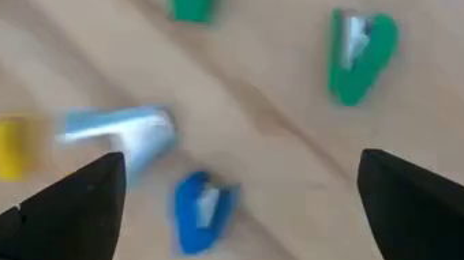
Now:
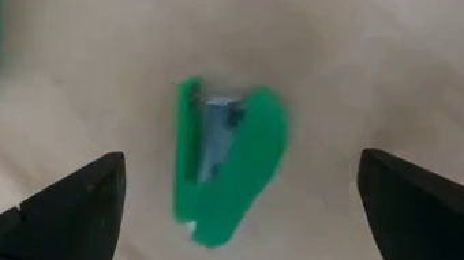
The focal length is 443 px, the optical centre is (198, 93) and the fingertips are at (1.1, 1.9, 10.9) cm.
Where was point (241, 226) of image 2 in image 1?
[369, 92]
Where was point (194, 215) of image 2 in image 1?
[339, 87]
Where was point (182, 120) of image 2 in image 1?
[332, 31]
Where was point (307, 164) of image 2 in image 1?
[410, 59]
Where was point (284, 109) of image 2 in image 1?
[396, 26]
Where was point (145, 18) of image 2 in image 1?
out of view
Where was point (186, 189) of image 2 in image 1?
[332, 69]
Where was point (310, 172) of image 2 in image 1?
[411, 67]
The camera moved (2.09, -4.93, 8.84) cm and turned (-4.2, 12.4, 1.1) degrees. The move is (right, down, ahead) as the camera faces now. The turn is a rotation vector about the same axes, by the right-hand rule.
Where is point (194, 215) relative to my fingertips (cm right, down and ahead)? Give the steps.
Same point in image 1: (339, 87)
Lens distortion: small
With the camera's turn undone = (339, 87) rotated by (4.2, -12.4, -1.1) degrees = (239, 54)
Parallax in y = 54 − 215 = -161 px
Pixels from centre = 54 − 93 = -39 px
Depth = (focal length × move down − pixels from centre × move ahead) ÷ parallax = (443 × (-4.93) − (-39) × 8.84) ÷ (-161) = (-2183.99 − (-344.76)) ÷ (-161) = -1839.23 ÷ (-161) = 11.4 cm
Right of the camera = (x − centre x) × depth ÷ focal length = (194 − 198) × 11.4 ÷ 443 = -0.1 cm
Down from the camera = (y − centre y) × depth ÷ focal length = (215 − 93) × 11.4 ÷ 443 = 3.1 cm
Offset = (right, down, depth) − fingertips = (-0.1, 3.1, 11.4) − (1.1, 1.9, 10.9) = (-1.2, 1.2, 0.5) cm
Is that point where the fingertips would close? maybe
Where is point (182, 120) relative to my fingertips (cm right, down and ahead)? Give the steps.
Same point in image 1: (332, 31)
Lens distortion: small
With the camera's turn undone = (332, 31) rotated by (4.2, -12.4, -1.1) degrees = (232, -1)
Parallax in y = -1 − 120 = -121 px
Pixels from centre = -1 − 93 = -94 px
Depth = (focal length × move down − pixels from centre × move ahead) ÷ parallax = (443 × (-4.93) − (-94) × 8.84) ÷ (-121) = (-2183.99 − (-830.96)) ÷ (-121) = -1353.03 ÷ (-121) = 11.2 cm
Right of the camera = (x − centre x) × depth ÷ focal length = (182 − 198) × 11.2 ÷ 443 = -0.4 cm
Down from the camera = (y − centre y) × depth ÷ focal length = (120 − 93) × 11.2 ÷ 443 = 0.7 cm
Offset = (right, down, depth) − fingertips = (-0.4, 0.7, 11.2) − (1.1, 1.9, 10.9) = (-1.5, -1.2, 0.3) cm
Is that point where the fingertips would close? maybe
